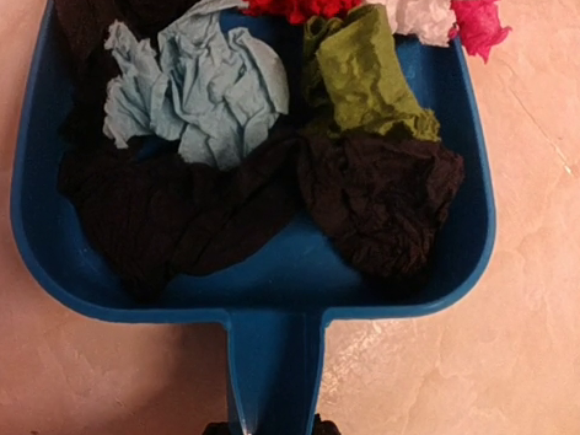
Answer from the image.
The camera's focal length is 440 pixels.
<question>please estimate depth for point (374, 121)
[A] 90 mm [B] 24 mm [C] 38 mm [D] 58 mm</question>
<answer>A</answer>
<question>What's the depth of point (321, 279) in this frame?
[A] 61 mm [B] 108 mm</question>
<answer>B</answer>
<question>Which one is less deep in the scene, point (375, 433) or point (65, 252)?
[A] point (375, 433) [B] point (65, 252)</question>
<answer>B</answer>
<question>distance from camera to point (48, 175)?
[A] 91 mm [B] 53 mm</question>
<answer>A</answer>
